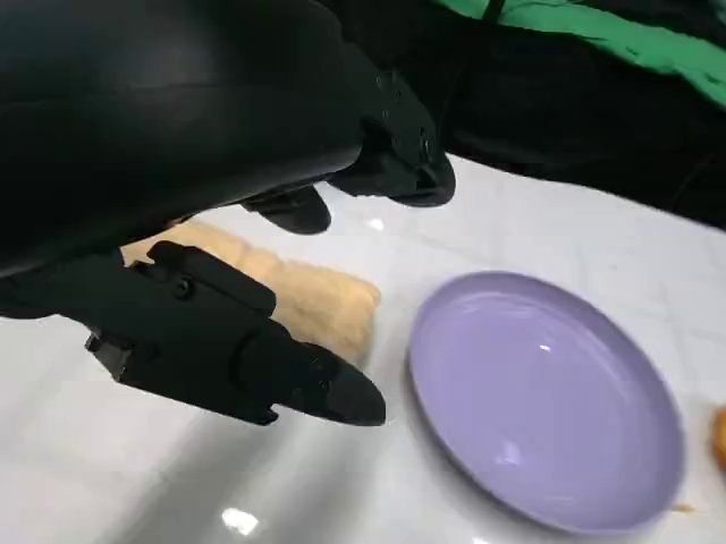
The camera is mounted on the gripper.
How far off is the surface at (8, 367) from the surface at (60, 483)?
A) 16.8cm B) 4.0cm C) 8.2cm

C) 8.2cm

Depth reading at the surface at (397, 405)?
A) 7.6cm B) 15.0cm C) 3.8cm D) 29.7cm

D) 29.7cm

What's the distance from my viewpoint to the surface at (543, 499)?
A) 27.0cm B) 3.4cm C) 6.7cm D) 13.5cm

A) 27.0cm

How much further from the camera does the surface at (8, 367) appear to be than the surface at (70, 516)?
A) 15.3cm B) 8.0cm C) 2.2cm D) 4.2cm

D) 4.2cm

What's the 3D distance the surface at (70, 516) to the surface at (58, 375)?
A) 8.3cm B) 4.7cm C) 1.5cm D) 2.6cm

A) 8.3cm

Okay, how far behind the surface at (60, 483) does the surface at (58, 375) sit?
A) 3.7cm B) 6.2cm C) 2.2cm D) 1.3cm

A) 3.7cm

